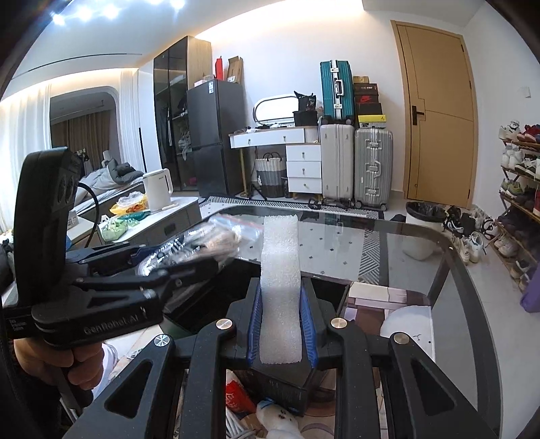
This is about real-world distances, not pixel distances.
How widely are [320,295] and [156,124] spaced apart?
3.346 m

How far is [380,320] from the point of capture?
23.0 cm

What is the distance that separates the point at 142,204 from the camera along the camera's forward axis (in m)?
1.076

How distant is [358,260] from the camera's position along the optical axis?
37.1 cm

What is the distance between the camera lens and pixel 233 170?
2.306m

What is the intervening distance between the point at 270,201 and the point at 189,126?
4.758 feet

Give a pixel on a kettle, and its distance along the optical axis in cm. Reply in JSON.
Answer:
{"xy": [157, 189], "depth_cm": 100.8}

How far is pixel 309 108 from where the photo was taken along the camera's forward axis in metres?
1.662

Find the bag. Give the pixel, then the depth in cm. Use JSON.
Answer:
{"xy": [209, 243], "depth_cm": 17.1}

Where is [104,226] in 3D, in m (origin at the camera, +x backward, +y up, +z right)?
(-0.728, 0.037, -0.845)

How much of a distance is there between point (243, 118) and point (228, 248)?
8.390ft

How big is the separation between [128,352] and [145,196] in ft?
3.911

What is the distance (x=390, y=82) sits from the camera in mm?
1491

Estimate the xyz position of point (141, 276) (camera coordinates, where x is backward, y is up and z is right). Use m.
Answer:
(-0.114, -0.028, -0.093)

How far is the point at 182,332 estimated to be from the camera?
154mm

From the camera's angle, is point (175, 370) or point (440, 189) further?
point (440, 189)

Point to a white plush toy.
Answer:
(280, 419)

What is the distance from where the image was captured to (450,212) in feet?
4.387

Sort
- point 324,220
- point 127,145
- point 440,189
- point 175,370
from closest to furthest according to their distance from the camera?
1. point 175,370
2. point 324,220
3. point 440,189
4. point 127,145

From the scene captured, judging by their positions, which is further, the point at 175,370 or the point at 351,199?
the point at 351,199

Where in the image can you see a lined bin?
(425, 212)

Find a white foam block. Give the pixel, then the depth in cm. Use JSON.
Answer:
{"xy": [280, 287], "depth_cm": 11.4}

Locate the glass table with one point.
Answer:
(388, 243)
